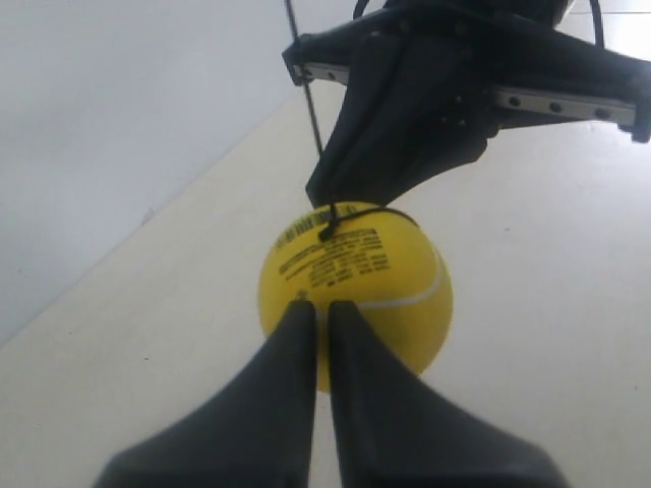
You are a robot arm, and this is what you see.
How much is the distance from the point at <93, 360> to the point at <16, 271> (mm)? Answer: 103 millimetres
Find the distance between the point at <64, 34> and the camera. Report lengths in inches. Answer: 15.6 inches
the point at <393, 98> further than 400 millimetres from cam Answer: No
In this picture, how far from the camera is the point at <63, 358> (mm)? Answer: 391 millimetres
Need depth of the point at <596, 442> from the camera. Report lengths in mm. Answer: 261 millimetres
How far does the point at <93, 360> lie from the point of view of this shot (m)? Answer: 0.382 metres
